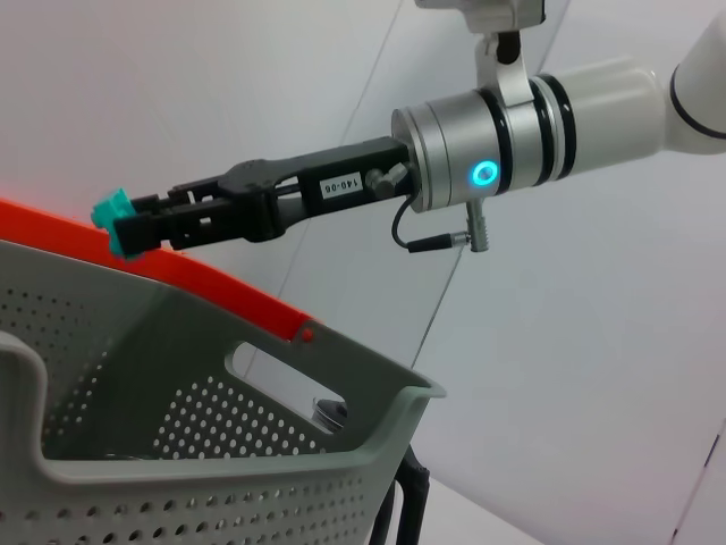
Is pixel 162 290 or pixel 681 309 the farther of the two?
pixel 681 309

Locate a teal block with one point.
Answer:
(110,211)

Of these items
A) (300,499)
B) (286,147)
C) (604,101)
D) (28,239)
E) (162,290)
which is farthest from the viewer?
(286,147)

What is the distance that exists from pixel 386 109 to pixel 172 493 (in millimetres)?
529

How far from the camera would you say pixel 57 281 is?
1.493ft

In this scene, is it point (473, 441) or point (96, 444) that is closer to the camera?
point (96, 444)

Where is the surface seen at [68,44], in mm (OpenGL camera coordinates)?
(-173, 140, -420)

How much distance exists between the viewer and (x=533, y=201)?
93.6 centimetres

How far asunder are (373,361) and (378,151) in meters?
0.146

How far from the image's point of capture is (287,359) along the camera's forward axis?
18.88 inches

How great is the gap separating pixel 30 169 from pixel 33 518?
11.40 inches

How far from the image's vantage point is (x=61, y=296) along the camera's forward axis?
18.14 inches

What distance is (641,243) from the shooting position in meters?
0.870

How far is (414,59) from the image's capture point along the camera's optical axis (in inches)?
27.70

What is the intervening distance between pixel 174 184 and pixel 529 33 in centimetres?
57.0

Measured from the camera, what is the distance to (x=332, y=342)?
465mm

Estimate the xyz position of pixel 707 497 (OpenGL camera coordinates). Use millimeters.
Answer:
(411, -259, -816)

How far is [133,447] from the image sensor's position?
1.658 ft
